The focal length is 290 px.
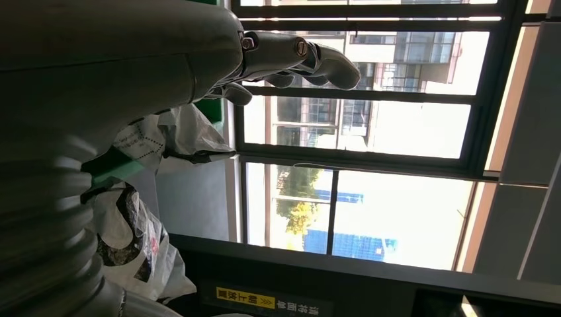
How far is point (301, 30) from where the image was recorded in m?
2.544

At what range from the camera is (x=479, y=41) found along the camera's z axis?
2.260 metres

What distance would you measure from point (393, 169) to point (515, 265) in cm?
135.4

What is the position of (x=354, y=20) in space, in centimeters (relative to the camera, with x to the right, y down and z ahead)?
(62.5, -118.6, 240.0)

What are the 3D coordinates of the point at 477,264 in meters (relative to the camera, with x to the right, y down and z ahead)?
(1.806, 0.962, 2.599)

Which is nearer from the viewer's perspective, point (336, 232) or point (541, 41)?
point (541, 41)

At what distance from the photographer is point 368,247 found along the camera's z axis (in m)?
3.063

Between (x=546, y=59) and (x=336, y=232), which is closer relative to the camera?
(x=546, y=59)

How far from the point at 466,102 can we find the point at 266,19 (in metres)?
1.886

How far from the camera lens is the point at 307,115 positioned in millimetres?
2765

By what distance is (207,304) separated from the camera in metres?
0.460

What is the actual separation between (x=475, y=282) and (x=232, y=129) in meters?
2.619

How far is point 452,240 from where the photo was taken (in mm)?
2833

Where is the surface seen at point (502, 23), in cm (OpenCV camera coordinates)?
(170.7, -105.6, 217.7)

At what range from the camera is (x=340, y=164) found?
2.760 m

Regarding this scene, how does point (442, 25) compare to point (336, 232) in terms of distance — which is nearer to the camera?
point (442, 25)

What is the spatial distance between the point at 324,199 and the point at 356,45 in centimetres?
153.8

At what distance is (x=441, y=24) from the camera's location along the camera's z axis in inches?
89.05

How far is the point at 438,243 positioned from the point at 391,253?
1.545ft

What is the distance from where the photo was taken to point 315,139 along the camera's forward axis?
9.228 ft

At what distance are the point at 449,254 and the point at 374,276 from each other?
3.063 meters
